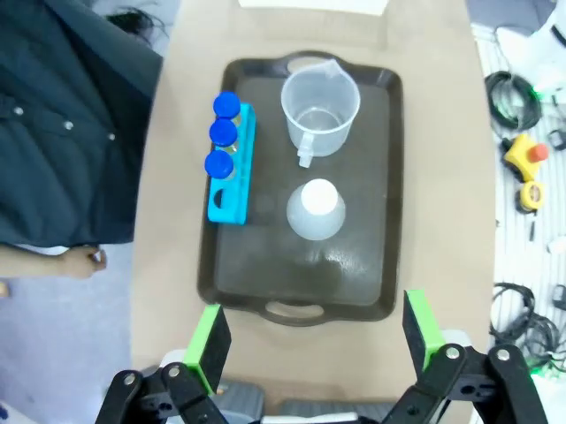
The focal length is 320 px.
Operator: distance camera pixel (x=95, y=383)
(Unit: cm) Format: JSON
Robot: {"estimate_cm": 138.0}
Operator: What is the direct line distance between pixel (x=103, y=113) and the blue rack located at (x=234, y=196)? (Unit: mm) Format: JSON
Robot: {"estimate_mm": 325}
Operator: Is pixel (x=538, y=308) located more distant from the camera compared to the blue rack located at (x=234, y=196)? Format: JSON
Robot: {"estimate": true}
